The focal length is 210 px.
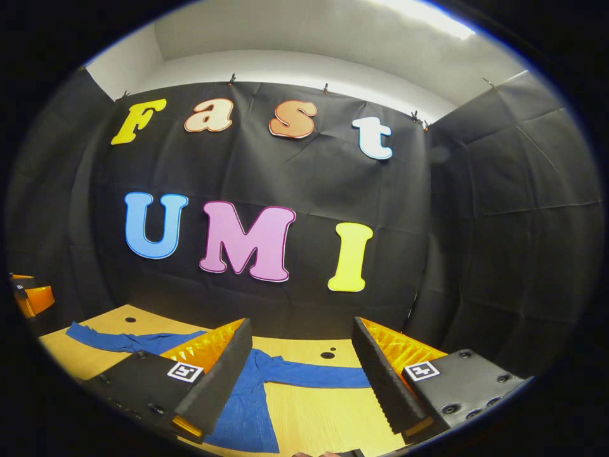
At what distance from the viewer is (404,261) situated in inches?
32.05

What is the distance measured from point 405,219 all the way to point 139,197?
1.189 metres

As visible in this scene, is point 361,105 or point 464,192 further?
point 361,105

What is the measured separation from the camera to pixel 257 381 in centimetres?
42.2

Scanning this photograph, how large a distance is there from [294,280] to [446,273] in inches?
26.16

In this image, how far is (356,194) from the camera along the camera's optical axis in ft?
2.641

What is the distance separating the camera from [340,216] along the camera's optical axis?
785mm

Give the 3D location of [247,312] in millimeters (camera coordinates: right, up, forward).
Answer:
(-233, -387, 740)

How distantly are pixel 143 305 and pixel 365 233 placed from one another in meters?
1.092

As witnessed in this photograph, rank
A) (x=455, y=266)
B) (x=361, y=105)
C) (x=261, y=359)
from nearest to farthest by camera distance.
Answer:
(x=261, y=359) < (x=455, y=266) < (x=361, y=105)

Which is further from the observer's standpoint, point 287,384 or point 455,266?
point 455,266

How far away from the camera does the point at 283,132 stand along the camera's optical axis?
2.582 ft

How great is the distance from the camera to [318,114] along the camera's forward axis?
82.6cm

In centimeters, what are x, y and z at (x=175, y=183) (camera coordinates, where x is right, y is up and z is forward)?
(-52.6, 21.1, 69.3)

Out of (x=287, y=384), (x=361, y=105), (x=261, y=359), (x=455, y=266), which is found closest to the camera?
(x=287, y=384)

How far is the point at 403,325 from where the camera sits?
80.2cm

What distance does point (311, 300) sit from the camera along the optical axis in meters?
0.760

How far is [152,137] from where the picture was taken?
649 millimetres

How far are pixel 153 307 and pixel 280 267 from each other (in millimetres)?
661

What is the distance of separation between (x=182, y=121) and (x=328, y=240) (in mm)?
898

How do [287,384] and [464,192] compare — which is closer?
[287,384]

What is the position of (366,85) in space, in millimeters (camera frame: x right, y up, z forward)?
(388, 1014, 924)

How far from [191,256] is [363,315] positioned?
0.768 m
